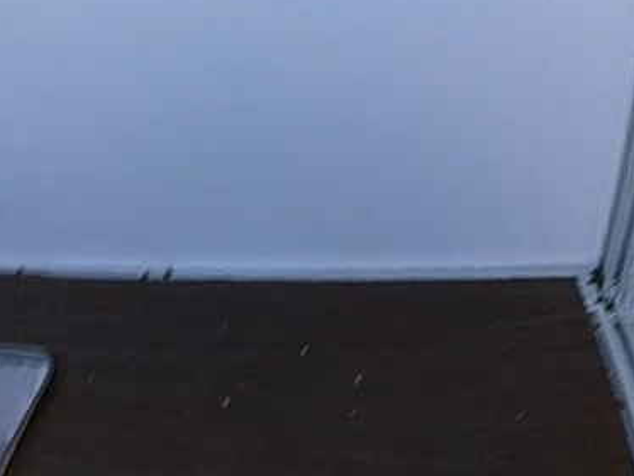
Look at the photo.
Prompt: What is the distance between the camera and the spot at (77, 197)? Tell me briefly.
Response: 0.595 m.

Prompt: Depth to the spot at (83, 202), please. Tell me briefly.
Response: 0.597 m from the camera.

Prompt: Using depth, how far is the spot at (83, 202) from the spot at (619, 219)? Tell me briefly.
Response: Around 0.570 m.

